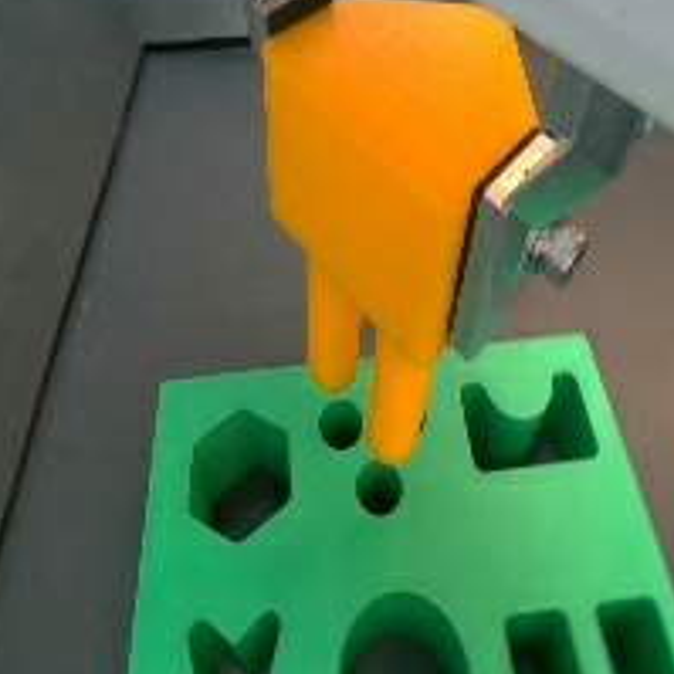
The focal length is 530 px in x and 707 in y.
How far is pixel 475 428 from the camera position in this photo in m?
0.292

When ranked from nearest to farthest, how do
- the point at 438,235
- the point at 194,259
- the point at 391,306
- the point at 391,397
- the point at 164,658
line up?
1. the point at 438,235
2. the point at 391,306
3. the point at 391,397
4. the point at 164,658
5. the point at 194,259

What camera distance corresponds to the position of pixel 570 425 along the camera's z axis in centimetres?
28.3

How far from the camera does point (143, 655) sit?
219mm

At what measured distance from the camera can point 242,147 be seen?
1.477 feet

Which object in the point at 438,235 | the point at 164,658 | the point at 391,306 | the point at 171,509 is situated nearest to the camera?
the point at 438,235

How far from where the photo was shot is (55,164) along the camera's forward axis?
0.395m

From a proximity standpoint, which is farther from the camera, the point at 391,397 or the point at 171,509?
the point at 171,509

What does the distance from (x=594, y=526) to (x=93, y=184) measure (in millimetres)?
387

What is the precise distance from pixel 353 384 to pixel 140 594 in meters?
0.123

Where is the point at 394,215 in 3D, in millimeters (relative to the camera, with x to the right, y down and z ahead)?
(14, -22, 126)

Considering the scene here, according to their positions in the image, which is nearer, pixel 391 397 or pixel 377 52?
pixel 377 52

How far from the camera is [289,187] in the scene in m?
0.150

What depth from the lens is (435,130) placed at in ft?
0.410

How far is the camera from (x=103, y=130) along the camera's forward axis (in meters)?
0.442

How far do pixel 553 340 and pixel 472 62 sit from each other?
0.179 meters

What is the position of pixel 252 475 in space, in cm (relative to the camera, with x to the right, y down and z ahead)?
(-4.8, 6.0, 30.5)

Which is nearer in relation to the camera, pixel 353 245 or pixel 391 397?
pixel 353 245

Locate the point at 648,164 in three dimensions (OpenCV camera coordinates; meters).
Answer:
(0.252, -0.105, 0.421)

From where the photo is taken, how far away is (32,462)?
1.048ft

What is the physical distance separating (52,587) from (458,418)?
0.738 ft

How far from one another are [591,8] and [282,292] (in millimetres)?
313

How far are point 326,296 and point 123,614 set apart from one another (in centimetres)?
18.7
